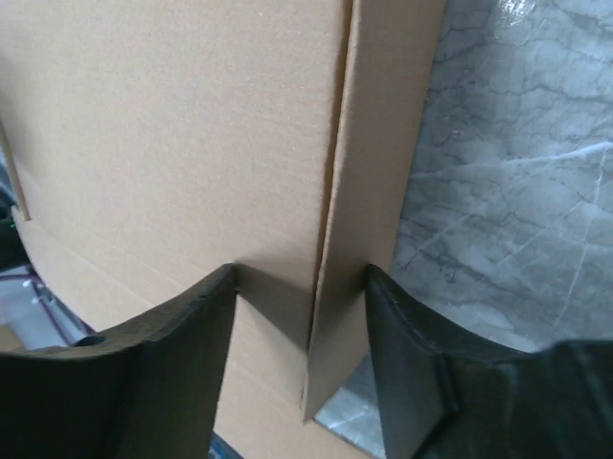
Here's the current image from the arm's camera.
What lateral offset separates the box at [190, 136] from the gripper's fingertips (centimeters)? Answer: left: 3.7 centimeters
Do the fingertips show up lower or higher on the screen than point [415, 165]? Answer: lower
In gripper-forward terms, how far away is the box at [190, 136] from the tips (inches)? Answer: 1.0 inches
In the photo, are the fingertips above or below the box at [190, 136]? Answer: below
